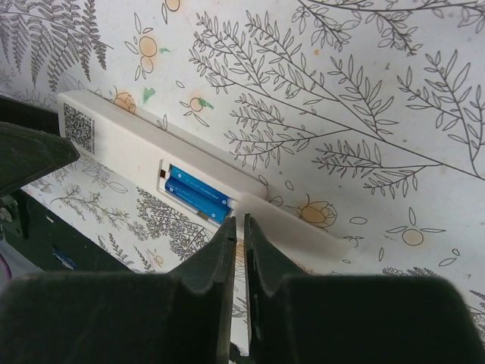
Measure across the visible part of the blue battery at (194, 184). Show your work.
Physical size: about 3.8 cm
Edges: (170, 170), (227, 203)
Apparent size = sqrt((227 - 170)^2 + (203 - 170)^2) = 66 px
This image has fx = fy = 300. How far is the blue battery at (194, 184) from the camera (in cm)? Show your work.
Distance from the camera = focal length * physical size / apparent size = 300 * 3.8 / 66 = 17.3 cm
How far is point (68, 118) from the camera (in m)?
0.193
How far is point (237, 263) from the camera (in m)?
0.206
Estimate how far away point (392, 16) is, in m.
0.112
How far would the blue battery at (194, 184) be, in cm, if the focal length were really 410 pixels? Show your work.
Distance from the camera = focal length * physical size / apparent size = 410 * 3.8 / 66 = 23.6 cm
